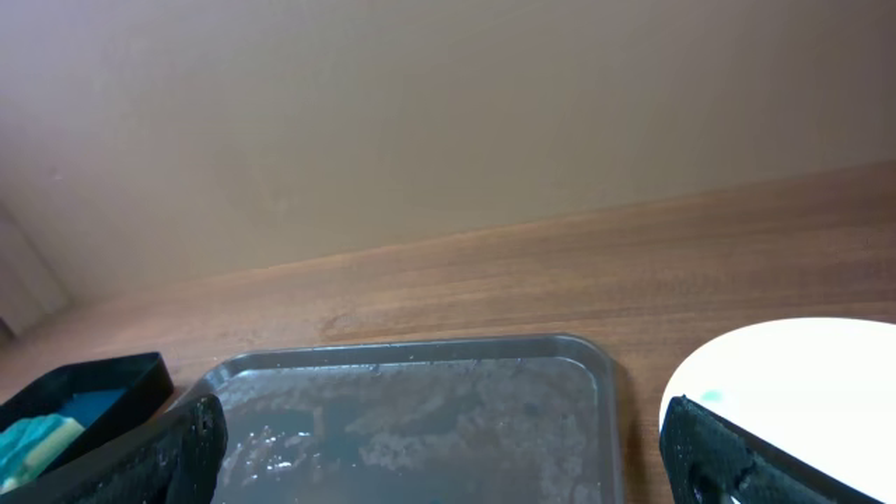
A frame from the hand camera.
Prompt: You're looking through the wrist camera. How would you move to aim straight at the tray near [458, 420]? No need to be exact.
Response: 0.01 m right and 0.18 m down should do it.

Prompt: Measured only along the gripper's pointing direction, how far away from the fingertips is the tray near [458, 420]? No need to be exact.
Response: The tray near [458, 420]: 0.18 m.

